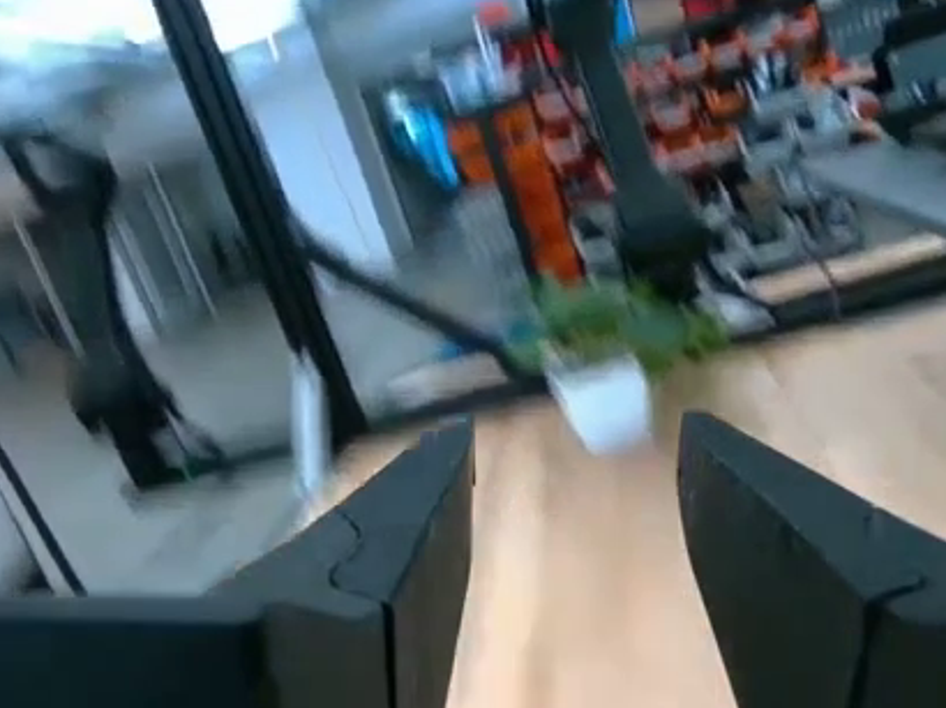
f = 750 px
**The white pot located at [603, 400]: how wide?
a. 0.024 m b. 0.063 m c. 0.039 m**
b.

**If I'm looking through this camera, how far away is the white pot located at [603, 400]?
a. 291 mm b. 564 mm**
b.

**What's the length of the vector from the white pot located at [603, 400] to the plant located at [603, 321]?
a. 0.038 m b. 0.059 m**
b.

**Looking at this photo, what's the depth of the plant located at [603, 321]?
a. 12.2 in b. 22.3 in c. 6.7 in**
b.

